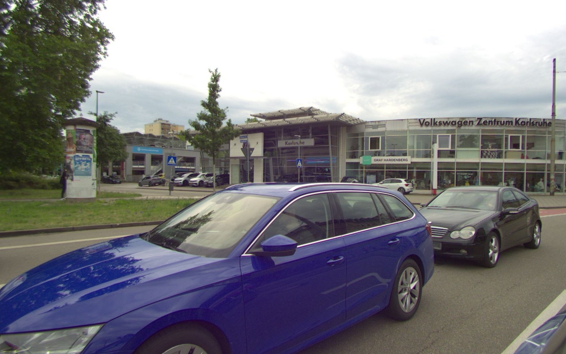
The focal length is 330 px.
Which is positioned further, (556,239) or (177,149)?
(177,149)

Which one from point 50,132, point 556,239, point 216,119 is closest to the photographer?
point 556,239

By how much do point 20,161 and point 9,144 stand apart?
6.96 feet

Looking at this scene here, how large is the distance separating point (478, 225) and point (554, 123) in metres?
34.3

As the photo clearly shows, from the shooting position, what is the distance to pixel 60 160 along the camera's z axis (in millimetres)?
21919

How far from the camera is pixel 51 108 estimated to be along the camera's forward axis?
22.9 meters

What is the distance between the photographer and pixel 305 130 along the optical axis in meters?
44.2

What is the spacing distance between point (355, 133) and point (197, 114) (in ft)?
82.3

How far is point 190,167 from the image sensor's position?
7788 centimetres

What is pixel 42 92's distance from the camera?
18634 mm

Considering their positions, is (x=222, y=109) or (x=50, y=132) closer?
(x=222, y=109)

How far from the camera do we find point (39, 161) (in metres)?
21.4

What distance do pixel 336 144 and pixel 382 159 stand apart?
17.7 feet

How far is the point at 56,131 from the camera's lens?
2408cm

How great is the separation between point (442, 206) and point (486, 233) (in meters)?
1.26

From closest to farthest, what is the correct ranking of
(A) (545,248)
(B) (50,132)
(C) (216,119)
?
(A) (545,248)
(C) (216,119)
(B) (50,132)

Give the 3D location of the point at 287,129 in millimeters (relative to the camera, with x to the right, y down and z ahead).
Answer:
(581, -5790, 41853)

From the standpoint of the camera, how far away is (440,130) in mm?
34148

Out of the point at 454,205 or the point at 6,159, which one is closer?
the point at 454,205

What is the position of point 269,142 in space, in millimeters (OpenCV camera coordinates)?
(-1721, -4214, 42146)

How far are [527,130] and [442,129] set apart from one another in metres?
8.22

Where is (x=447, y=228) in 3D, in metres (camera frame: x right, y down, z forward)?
(2.92, 0.88, 5.98)

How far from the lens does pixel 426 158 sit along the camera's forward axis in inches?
1310
